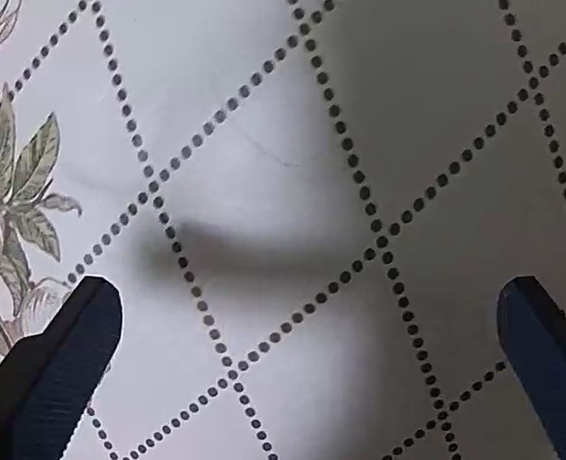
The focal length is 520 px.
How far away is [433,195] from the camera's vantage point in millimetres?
144

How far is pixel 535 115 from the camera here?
136mm

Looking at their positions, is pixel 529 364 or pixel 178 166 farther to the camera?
pixel 178 166

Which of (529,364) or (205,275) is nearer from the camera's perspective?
(529,364)

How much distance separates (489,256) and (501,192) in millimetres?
19

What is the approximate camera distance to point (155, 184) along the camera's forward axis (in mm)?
153

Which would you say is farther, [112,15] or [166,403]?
[166,403]

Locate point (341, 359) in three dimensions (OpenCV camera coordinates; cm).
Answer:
(1.7, 4.0, 15.8)

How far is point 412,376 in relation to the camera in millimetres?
157

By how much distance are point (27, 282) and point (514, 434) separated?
17.3 cm

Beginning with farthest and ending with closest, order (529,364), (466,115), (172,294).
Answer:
(172,294), (466,115), (529,364)

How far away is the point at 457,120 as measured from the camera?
0.457ft

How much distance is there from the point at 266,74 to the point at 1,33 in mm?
94

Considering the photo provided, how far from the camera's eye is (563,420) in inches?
3.13

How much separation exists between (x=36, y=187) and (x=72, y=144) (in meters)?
0.021

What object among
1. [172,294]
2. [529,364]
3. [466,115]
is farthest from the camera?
[172,294]

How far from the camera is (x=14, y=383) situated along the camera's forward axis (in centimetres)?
7.8

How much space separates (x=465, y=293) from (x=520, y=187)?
3.5cm

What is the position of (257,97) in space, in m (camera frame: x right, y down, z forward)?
(-0.007, -0.037, 0.144)

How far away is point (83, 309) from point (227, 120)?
0.234ft

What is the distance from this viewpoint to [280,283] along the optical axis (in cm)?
15.4

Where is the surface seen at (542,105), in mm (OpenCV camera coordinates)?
(76, -34, 135)

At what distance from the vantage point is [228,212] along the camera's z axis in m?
0.152
